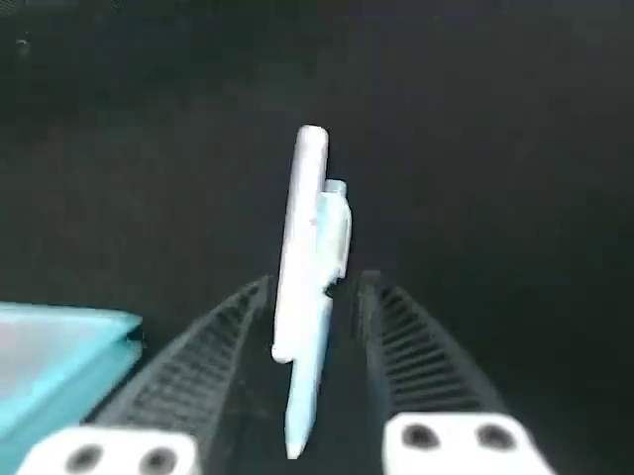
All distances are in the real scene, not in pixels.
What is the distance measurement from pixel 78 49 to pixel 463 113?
0.286m

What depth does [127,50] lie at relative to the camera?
33.5 centimetres

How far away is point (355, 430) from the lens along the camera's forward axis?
0.679 feet

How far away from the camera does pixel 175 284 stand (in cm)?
24.9

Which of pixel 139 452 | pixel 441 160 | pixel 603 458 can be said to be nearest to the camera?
pixel 139 452

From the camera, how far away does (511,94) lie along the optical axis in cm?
27.6

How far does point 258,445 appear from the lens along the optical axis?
208 mm

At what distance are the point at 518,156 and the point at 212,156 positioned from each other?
0.183 meters

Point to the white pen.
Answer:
(302, 247)

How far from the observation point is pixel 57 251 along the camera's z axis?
10.55 inches

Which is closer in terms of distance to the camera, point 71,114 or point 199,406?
point 199,406

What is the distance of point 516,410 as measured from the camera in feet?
0.666

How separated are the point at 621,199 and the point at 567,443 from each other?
130mm

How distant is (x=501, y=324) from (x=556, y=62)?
0.175m

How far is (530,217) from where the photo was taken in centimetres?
24.1

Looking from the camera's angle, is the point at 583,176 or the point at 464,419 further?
the point at 583,176

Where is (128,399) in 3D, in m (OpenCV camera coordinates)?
(-0.035, 0.032, 0.087)

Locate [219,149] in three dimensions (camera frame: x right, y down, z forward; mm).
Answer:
(-59, -54, 285)
